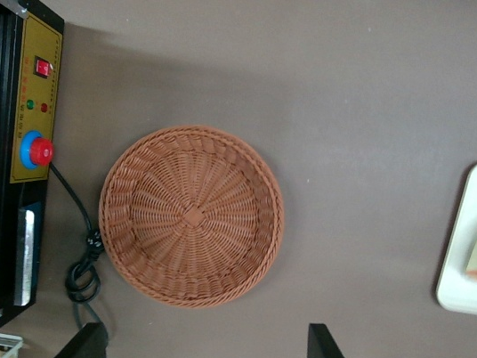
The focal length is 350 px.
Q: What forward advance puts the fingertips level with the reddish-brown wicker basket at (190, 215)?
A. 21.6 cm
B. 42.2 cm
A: B.
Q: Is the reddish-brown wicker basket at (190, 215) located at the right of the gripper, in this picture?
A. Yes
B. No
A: B.
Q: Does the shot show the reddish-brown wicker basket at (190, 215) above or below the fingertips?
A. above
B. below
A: A.
